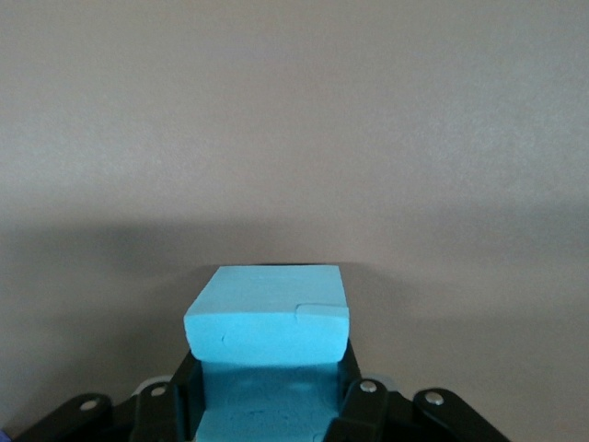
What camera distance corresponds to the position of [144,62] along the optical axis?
0.675ft

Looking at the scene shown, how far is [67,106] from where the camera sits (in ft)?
0.700

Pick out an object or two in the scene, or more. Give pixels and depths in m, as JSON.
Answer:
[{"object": "light blue block", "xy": [269, 318], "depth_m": 0.121}]

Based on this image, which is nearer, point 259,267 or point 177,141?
point 259,267

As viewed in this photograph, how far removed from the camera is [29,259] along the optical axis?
0.742ft

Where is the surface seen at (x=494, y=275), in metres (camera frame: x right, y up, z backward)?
(0.110, -0.030, -0.197)

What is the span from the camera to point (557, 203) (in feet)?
0.623

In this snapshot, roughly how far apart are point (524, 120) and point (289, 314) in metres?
0.164

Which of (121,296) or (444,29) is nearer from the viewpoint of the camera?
(444,29)

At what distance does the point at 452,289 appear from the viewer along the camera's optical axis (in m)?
0.200

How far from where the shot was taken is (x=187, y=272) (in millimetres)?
214

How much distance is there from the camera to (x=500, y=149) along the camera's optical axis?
19.0 cm

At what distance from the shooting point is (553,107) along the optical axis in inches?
7.31

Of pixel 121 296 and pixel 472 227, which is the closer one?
pixel 472 227

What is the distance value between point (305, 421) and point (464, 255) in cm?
12.6

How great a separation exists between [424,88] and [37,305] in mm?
271

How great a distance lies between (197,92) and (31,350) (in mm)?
200

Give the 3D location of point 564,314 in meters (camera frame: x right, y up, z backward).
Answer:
(0.148, -0.051, -0.195)
